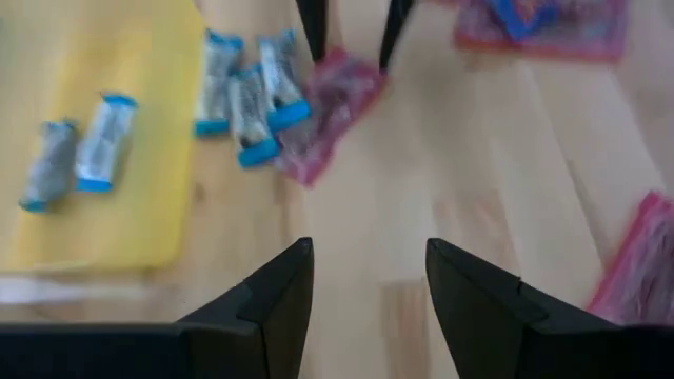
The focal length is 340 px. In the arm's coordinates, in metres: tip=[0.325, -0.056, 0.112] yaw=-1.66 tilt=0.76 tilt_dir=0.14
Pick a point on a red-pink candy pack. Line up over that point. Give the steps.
Red-pink candy pack: at (344, 84)
Spot straight below the gripper: (394, 290)
Offset right in the picture ≈ -0.029 m
Offset up in the picture ≈ 0.154 m
Picture right, in the arm's axes = (cos(yaw), sin(yaw)) = (cos(-1.66), sin(-1.66)) = (-0.089, -0.996)
Picture up, in the arm's axes = (-sin(yaw), cos(yaw)) = (0.996, -0.089)
Move = offset right × picture right + offset up × picture up = -0.029 × (-0.089, -0.996) + 0.154 × (0.996, -0.089) = (0.156, 0.015) m
New position = tip + move = (0.325, -0.056) + (0.156, 0.015) = (0.481, -0.041) m
Distance to move = √(0.156² + 0.015²) = 0.157 m
Lined up before moving (within 0.02 m)? 0.157 ≥ 0.02, so no
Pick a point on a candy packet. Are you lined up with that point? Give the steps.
Candy packet: at (223, 46)
Spot straight below the gripper: (394, 290)
Offset right in the picture ≈ -0.130 m
Offset up in the picture ≈ 0.199 m
Picture right, in the arm's axes = (cos(yaw), sin(yaw)) = (cos(-1.66), sin(-1.66)) = (-0.089, -0.996)
Picture up, in the arm's axes = (-sin(yaw), cos(yaw)) = (0.996, -0.089)
Move = offset right × picture right + offset up × picture up = -0.130 × (-0.089, -0.996) + 0.199 × (0.996, -0.089) = (0.210, 0.112) m
New position = tip + move = (0.325, -0.056) + (0.210, 0.112) = (0.535, 0.056) m
Distance to move = √(0.210² + 0.112²) = 0.238 m
Lined up (within 0.02 m)? 0.238 ≥ 0.02, so no
